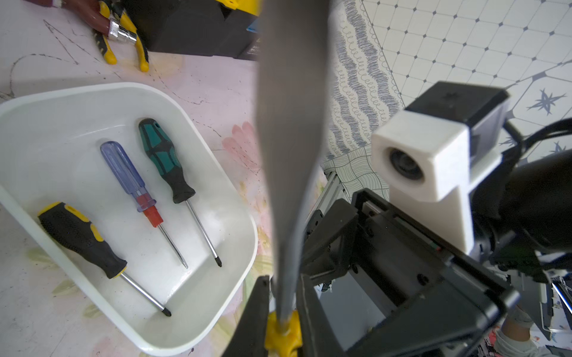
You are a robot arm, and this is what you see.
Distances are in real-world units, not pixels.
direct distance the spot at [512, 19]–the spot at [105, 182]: 29 inches
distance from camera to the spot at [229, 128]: 16 inches
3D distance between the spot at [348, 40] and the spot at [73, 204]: 25 inches
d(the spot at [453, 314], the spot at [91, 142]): 13 inches
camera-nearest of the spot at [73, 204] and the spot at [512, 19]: the spot at [73, 204]
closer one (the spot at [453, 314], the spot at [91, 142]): the spot at [453, 314]
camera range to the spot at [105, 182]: 9 inches
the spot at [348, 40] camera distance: 21 inches
